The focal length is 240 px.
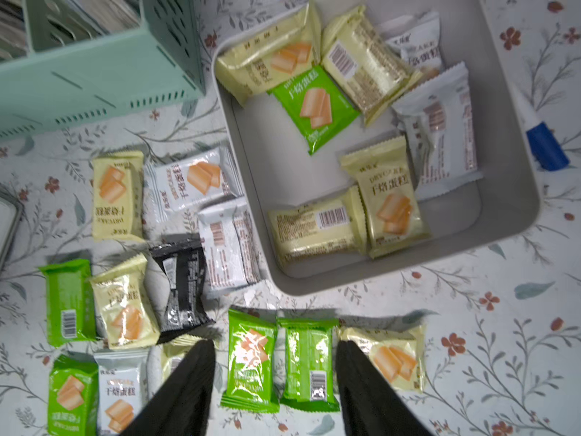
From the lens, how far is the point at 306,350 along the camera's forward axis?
0.219 metres

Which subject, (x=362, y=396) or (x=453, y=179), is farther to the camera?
(x=453, y=179)

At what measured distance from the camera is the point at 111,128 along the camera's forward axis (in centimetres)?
23.9

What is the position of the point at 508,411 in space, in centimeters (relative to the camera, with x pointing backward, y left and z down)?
(-22.5, -18.8, 15.6)

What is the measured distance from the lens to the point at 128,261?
22.1 cm

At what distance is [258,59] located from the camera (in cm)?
18.0

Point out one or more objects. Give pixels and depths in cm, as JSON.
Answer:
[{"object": "grey storage box", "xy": [295, 177], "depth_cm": 22.7}]

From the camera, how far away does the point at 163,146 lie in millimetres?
237

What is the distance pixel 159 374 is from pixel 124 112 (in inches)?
9.79

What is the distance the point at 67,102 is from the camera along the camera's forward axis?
20.0cm

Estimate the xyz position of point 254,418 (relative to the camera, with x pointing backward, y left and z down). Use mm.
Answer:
(-239, 36, 182)

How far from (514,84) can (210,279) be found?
12.44 inches

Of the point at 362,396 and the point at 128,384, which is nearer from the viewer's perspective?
the point at 362,396

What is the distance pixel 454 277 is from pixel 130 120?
0.338 meters

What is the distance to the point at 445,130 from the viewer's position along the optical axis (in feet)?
0.613

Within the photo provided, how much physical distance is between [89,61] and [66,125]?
0.400 feet

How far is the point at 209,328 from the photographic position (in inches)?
9.42

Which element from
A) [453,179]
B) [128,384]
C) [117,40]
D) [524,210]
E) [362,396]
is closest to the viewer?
[362,396]
